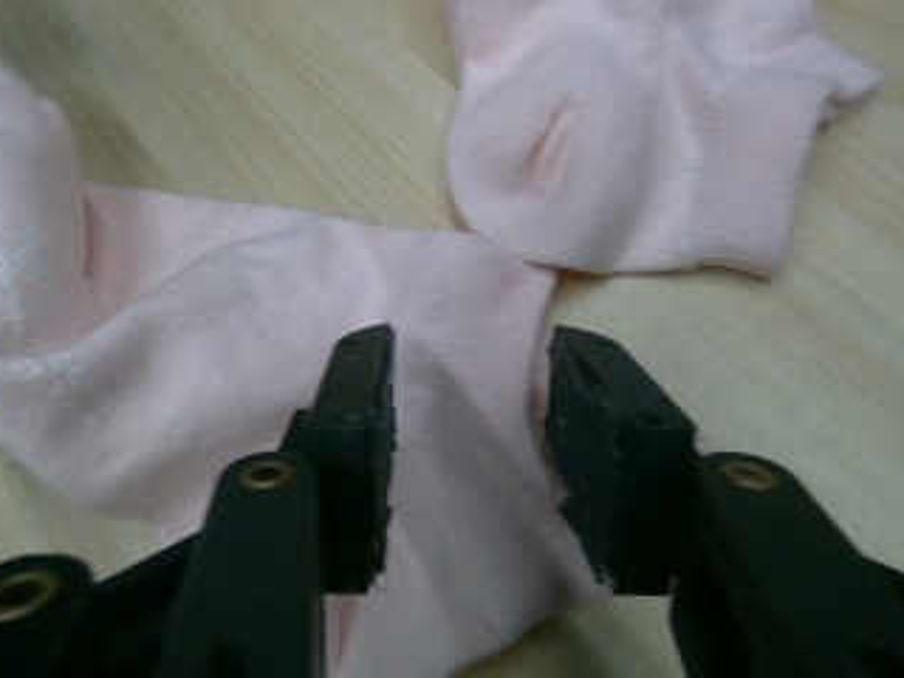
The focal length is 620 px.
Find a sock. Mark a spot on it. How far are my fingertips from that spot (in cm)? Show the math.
Where the fingertips would meet: at (468, 385), depth ≈ 11.2 cm
Sock: at (642, 111), depth ≈ 12.0 cm
Ahead = object depth − fingertip depth = 12.0 − 11.2 = 0.8 cm
Right of the fingertips ≈ 3.5 cm
Down from the fingertips ≈ -5.3 cm
Total distance = √(ahead² + right² + down²) = √(0.8² + 3.5² + (-5.3)²) = 6.4 cm
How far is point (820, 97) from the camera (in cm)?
11.7
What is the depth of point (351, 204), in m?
0.141
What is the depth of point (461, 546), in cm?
9.7
